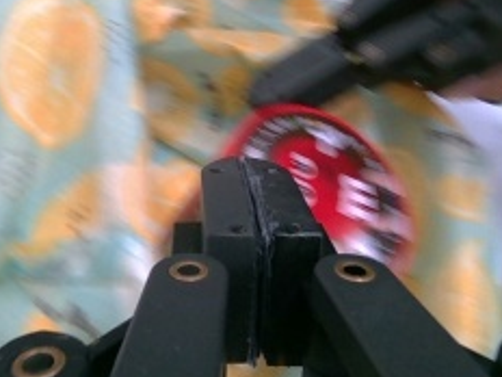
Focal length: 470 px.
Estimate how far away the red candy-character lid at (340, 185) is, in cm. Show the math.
Actual size ≈ 6.1 cm
Edges: (254, 113), (405, 239)
Size in pixels = √((405 − 254)² + (239 − 113)²) = 197 px
Depth = focal length × actual size / size in pixels = 470 × 6.1 / 197 = 14.6 cm
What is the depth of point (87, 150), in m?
0.15
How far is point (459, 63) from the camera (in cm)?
15.3
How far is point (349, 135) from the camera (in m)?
0.16
